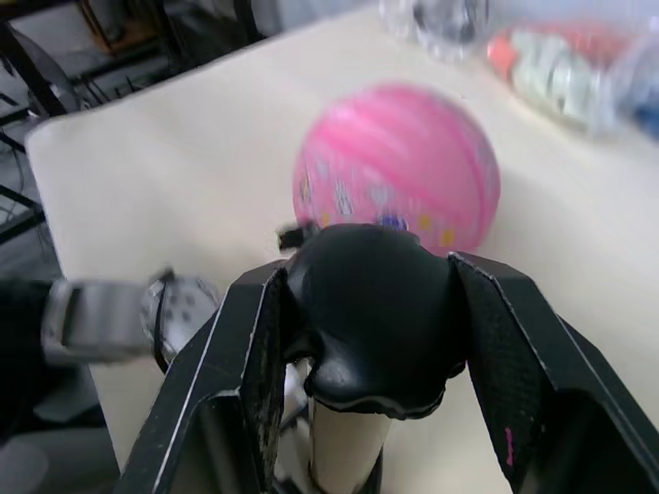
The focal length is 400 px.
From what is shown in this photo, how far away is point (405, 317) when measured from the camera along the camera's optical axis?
0.258ft

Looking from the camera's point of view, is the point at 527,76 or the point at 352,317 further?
the point at 527,76

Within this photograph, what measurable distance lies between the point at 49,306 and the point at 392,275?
0.296 meters

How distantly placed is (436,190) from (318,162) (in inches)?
3.79

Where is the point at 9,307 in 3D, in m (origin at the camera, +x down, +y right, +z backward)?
(0.043, -0.222, -0.274)

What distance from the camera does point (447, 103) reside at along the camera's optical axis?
0.317m

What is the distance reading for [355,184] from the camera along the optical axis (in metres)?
0.305

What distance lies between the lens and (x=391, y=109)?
307 mm

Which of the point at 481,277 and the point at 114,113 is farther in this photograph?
the point at 114,113

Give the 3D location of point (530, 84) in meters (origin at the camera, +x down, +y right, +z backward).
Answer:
(-0.221, 0.276, -0.549)

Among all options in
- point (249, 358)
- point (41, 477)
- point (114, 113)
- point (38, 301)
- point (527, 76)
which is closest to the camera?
point (249, 358)

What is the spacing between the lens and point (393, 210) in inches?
11.81

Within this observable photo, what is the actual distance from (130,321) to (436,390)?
27.9 cm

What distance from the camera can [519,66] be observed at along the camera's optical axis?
1.860 ft

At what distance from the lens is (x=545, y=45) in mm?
561

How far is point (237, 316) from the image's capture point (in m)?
0.068

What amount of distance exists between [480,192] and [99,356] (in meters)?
0.315

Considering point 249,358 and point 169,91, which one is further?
point 169,91

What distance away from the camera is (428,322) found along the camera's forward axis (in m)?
0.079

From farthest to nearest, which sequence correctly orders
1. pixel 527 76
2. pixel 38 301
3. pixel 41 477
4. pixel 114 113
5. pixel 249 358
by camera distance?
pixel 114 113 > pixel 527 76 > pixel 41 477 > pixel 38 301 > pixel 249 358

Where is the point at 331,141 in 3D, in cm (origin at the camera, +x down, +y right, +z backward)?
(-8.2, 0.0, -32.0)

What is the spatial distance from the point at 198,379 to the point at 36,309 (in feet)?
0.962

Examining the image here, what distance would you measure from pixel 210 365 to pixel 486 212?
0.308 metres
